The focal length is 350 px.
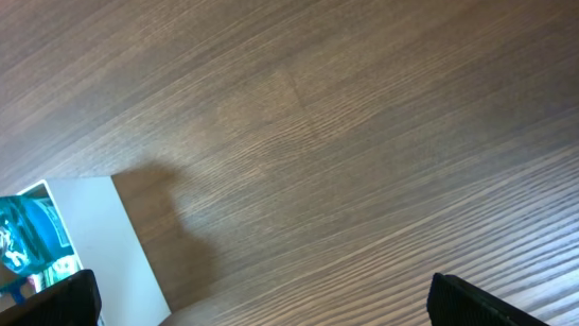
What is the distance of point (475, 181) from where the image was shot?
0.364 metres

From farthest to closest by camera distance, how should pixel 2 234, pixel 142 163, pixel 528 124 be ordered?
pixel 142 163 → pixel 528 124 → pixel 2 234

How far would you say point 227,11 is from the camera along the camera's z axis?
1.308ft

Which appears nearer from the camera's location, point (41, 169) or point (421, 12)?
point (421, 12)

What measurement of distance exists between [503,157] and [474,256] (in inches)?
4.16

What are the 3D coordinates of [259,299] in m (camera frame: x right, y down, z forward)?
(-0.035, 0.157, 0.393)

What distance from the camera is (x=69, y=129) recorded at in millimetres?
425

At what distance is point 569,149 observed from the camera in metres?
0.353

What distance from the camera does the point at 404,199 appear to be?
37.3 cm

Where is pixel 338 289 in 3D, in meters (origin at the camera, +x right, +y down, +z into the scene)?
(0.054, 0.139, 0.382)

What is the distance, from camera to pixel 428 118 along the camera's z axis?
0.370m

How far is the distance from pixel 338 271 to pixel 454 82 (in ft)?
0.774

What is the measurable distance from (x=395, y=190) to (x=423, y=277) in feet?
0.316

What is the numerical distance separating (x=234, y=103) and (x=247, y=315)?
0.806ft

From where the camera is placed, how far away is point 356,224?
0.379 m

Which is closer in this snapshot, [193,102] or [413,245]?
[413,245]

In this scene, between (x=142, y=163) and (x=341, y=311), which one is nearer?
(x=341, y=311)

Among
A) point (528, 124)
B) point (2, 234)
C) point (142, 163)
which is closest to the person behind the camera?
point (2, 234)

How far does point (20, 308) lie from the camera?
2.55 inches

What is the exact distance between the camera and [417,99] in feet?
1.220

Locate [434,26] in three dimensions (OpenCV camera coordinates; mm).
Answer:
(153, -145, 370)

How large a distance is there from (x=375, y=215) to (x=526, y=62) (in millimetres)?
217

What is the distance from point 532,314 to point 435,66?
0.272 meters
